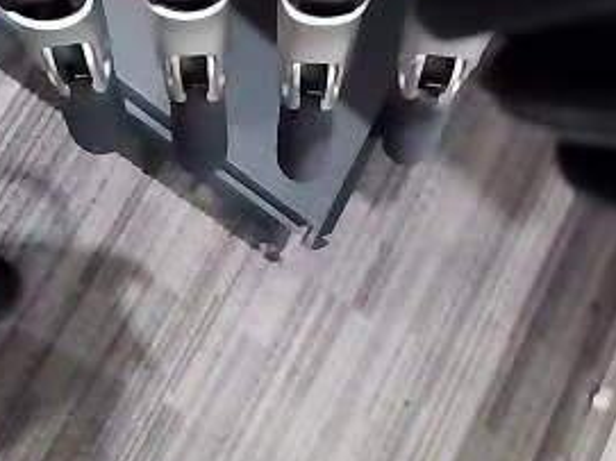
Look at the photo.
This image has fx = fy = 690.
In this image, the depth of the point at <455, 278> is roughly 76.7 centimeters.
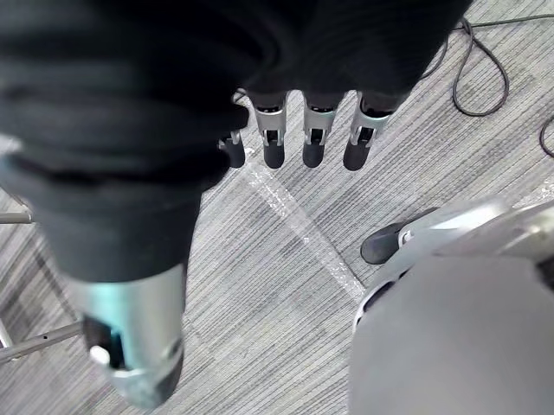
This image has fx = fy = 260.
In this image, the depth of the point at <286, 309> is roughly 63.8 centimeters.
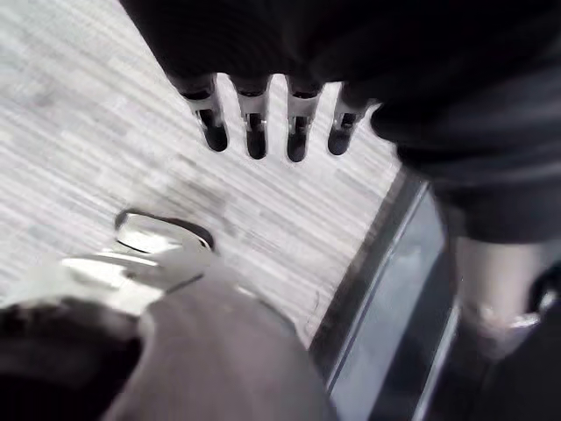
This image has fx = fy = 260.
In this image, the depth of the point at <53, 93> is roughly 48.8 centimeters.
